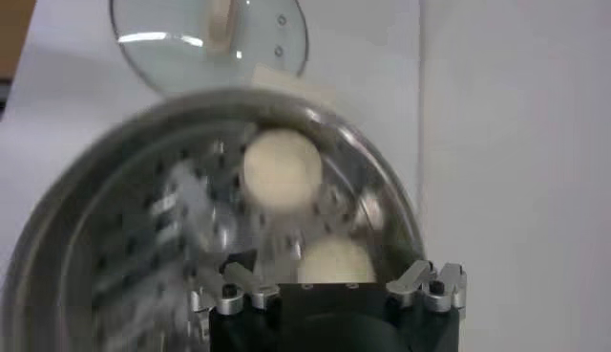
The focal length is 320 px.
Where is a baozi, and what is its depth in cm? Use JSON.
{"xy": [334, 260], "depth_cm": 29.0}
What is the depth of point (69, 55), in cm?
40.4
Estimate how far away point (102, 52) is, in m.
0.42
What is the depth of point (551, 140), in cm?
37.8
